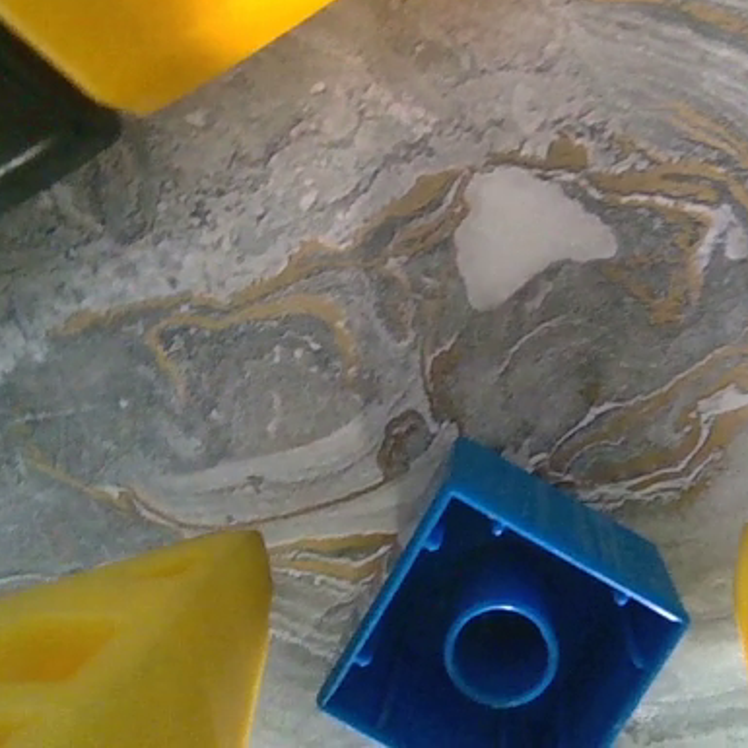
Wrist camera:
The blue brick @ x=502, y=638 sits 0.3 in from the gripper's fingertips.
